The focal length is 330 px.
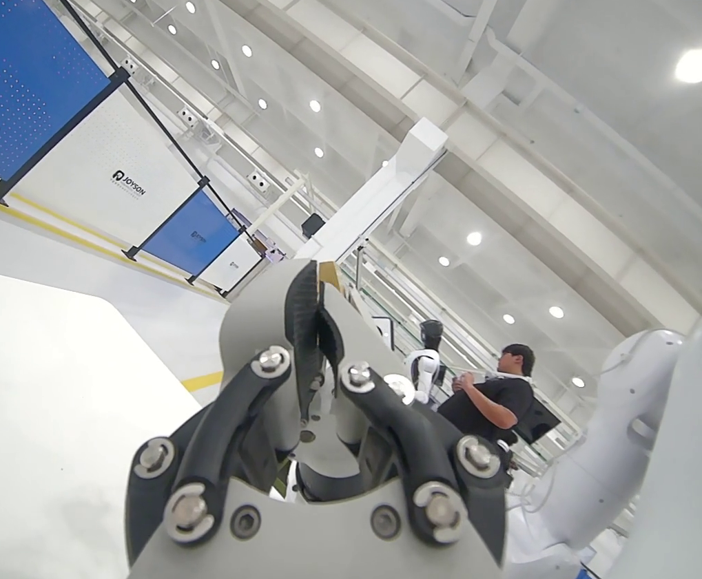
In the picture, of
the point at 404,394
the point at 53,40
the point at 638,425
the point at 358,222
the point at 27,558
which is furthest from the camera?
the point at 358,222

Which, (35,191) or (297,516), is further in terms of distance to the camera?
(35,191)

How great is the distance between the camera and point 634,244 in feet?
18.506

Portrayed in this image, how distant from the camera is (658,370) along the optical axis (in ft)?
1.403

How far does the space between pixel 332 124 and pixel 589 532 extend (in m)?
7.553

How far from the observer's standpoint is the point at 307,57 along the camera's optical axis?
6.204 m

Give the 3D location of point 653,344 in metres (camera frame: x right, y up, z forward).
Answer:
(0.408, -0.074, 0.449)

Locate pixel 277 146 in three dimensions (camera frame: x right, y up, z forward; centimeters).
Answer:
(-164.1, 321.6, 729.7)

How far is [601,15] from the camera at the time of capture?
3.953 meters

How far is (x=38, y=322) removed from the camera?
40.8 cm

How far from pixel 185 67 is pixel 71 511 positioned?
9129mm

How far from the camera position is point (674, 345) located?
430 millimetres

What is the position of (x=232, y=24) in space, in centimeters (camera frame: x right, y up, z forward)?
(-236.1, 534.2, 625.6)

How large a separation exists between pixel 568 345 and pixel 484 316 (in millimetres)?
1636

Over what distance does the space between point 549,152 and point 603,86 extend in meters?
1.295

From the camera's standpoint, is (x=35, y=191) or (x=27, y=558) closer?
(x=27, y=558)

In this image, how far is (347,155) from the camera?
23.726 feet

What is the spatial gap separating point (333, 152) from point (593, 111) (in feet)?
15.233

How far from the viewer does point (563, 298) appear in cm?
614.7

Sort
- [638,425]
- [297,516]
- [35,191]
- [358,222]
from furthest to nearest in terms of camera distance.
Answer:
[358,222] → [35,191] → [638,425] → [297,516]

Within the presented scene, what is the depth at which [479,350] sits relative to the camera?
7.086 m

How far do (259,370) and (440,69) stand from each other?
23.902 feet

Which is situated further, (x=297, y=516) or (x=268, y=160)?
(x=268, y=160)
